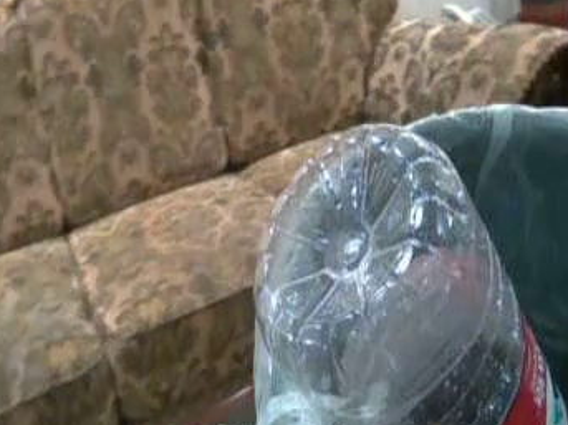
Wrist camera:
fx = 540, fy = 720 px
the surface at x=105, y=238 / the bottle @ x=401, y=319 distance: 4.5 ft
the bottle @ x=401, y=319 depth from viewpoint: 0.6 ft
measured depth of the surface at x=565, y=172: 0.8 ft
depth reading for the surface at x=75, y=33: 5.0 ft
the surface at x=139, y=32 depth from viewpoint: 5.3 ft
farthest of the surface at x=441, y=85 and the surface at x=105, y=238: the surface at x=441, y=85
